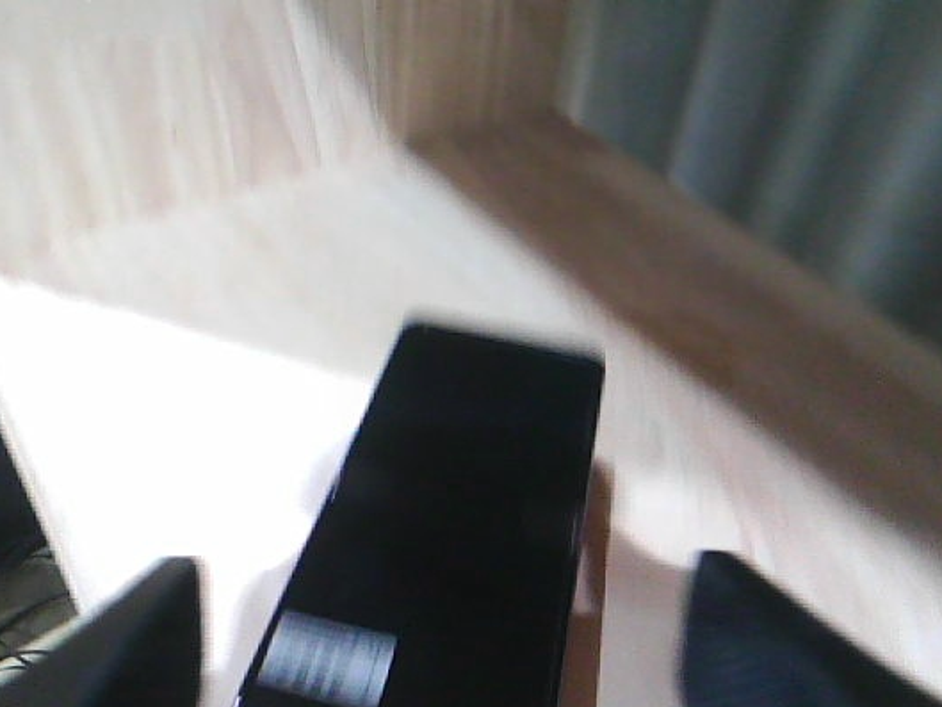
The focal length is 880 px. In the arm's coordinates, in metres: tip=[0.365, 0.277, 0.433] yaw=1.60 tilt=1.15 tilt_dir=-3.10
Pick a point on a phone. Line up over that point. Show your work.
Phone: at (438, 542)
Going straight down, the gripper lands: below the image
Error right in the image ≈ -0.001 m
Error up in the image ≈ 0.087 m
Image right, in the arm's axes = (cos(yaw), sin(yaw)) = (cos(1.60), sin(1.60)) = (-0.029, 1.000)
Image up, in the arm's axes = (-sin(yaw), cos(yaw)) = (-1.000, -0.029)
Move = error right × image right + error up × image up = -0.001 × (-0.029, 1.000) + 0.087 × (-1.000, -0.029) = (-0.087, -0.004) m
New position = tip + move = (0.365, 0.277) + (-0.087, -0.004) = (0.278, 0.273) m
Distance to move = √((-0.087)² + (-0.004)²) = 0.087 m
Lined up already (within 0.02 m)? 0.087 ≥ 0.02, so no
